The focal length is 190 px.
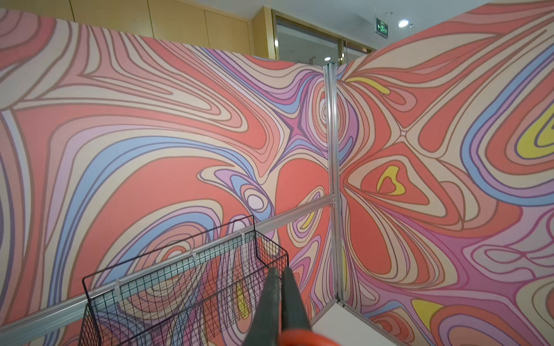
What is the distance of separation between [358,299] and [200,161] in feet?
2.799

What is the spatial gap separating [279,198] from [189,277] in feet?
1.133

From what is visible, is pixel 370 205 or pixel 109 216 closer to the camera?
pixel 109 216

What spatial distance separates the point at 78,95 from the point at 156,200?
24.1 centimetres

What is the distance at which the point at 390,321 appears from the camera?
0.747m

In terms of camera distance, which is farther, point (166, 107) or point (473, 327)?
point (473, 327)

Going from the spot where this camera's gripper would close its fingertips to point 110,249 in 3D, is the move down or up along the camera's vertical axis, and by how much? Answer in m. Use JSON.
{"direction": "down", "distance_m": 0.108}

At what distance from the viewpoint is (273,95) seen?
2.122 ft

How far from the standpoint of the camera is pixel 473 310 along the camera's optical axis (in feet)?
1.774

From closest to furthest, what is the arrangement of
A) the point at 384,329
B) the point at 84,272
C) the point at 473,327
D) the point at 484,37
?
the point at 84,272, the point at 484,37, the point at 473,327, the point at 384,329

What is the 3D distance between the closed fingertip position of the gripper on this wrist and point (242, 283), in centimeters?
60.3

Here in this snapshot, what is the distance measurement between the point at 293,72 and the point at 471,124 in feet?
1.717

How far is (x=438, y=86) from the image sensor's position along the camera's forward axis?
0.519m

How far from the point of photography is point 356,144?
740 mm

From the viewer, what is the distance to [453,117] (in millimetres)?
507

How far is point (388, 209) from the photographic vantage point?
0.679m

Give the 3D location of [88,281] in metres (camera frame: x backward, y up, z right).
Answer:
(-0.394, -0.213, -0.390)

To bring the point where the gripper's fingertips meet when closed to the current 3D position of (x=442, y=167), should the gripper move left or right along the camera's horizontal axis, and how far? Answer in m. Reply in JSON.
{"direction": "right", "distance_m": 0.459}

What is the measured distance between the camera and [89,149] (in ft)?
1.272

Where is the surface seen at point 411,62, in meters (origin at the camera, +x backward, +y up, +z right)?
(-0.557, 0.289, 0.383)

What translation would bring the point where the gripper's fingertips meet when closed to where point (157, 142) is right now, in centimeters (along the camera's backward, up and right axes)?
(-36.6, 11.1, -28.9)

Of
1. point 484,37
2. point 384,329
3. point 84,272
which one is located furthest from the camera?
point 384,329

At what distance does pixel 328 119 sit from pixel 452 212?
0.485m

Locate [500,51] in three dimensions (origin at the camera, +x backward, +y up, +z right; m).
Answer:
(-0.428, 0.245, 0.490)

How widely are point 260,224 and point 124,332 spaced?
38.3cm

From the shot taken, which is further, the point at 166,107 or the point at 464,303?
the point at 464,303

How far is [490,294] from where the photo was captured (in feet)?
1.662
